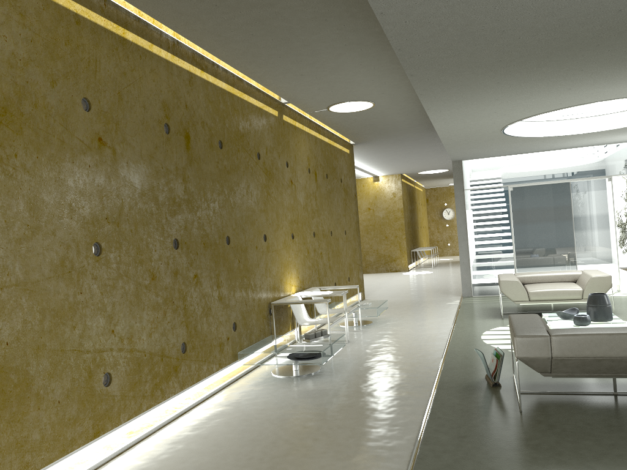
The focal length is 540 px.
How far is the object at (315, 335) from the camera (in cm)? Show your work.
Edges: (303, 336), (328, 333)
Actual size ≈ 27.0 cm
Size in the image = √((328 - 303)² + (336 - 333)²) = 25 px
Distance = focal length × actual size / size in the image = 540 × 27.0 / 25 = 583.2 cm
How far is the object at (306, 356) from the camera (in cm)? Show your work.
Edges: (291, 356), (320, 356)
Actual size ≈ 29.9 cm
Size in the image = 320 - 291 = 29 px
Distance = focal length × actual size / size in the image = 540 × 29.9 / 29 = 556.8 cm
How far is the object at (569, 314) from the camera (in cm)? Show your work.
Edges: (558, 315), (578, 309)
Actual size ≈ 25.8 cm
Size in the image = √((578 - 558)² + (315 - 309)²) = 21 px
Distance = focal length × actual size / size in the image = 540 × 25.8 / 21 = 663.4 cm
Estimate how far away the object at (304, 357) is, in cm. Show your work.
Edges: (286, 356), (321, 356)
Actual size ≈ 35.8 cm
Size in the image = 321 - 286 = 35 px
Distance = focal length × actual size / size in the image = 540 × 35.8 / 35 = 552.3 cm
